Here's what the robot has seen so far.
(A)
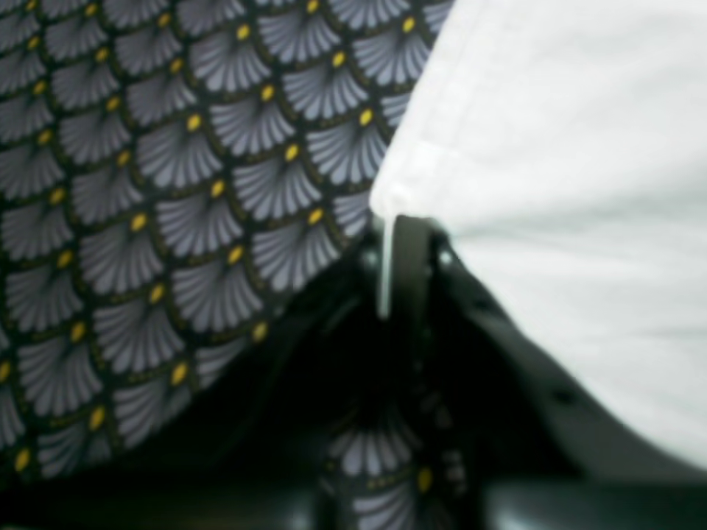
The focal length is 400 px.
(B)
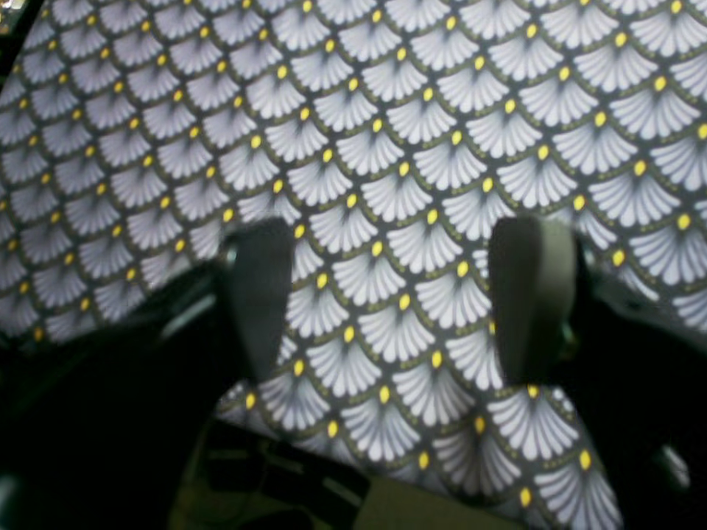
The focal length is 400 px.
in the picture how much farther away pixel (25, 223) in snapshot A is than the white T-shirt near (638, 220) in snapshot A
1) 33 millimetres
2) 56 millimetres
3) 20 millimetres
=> 2
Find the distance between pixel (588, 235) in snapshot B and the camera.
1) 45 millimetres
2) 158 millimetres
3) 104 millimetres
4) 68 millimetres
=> 2
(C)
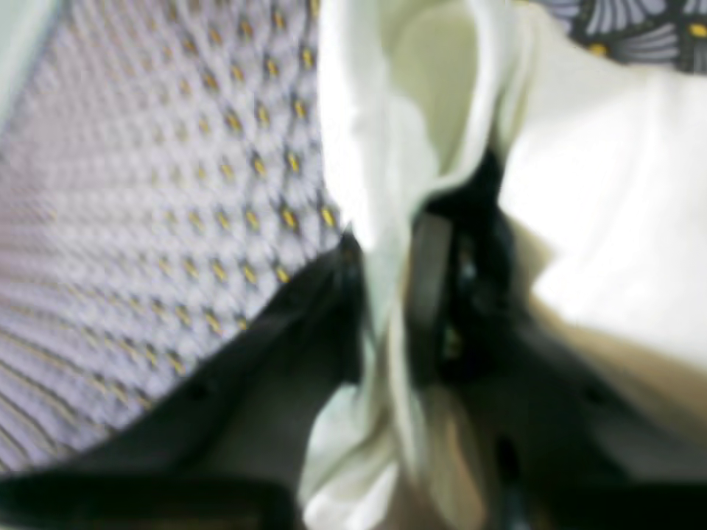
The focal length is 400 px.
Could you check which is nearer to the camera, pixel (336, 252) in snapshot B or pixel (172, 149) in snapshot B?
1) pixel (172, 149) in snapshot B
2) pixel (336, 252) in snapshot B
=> 2
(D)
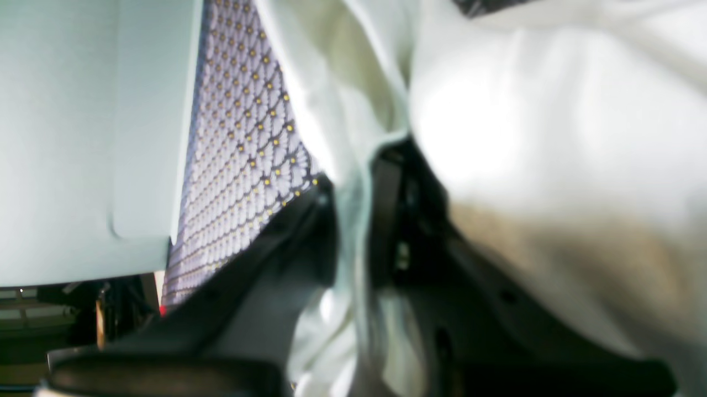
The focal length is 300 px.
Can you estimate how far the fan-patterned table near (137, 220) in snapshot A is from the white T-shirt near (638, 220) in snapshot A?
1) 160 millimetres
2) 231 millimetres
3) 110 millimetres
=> 1
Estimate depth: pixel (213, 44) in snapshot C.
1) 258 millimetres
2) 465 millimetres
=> 1
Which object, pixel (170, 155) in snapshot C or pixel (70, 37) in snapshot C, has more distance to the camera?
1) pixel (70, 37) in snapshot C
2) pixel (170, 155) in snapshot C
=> 1
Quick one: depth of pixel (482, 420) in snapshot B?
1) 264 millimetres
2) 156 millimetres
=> 2
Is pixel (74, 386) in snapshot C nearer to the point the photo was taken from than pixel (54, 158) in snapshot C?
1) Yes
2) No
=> 1
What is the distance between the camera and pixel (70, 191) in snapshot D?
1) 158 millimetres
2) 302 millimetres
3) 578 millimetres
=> 3
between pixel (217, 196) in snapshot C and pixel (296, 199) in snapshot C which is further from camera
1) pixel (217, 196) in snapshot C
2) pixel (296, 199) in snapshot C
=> 1
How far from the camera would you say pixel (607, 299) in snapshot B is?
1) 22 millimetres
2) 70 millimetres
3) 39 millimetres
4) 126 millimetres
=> 2
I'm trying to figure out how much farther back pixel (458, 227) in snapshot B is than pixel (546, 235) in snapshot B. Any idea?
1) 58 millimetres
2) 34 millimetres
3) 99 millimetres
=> 3
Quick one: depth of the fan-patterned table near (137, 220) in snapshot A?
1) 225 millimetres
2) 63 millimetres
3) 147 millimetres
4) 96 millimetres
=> 3
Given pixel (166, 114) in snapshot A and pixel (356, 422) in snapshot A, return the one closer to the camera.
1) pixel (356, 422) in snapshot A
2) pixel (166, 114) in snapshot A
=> 1
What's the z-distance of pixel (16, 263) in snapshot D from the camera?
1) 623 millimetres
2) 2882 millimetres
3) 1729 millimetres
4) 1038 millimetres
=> 1
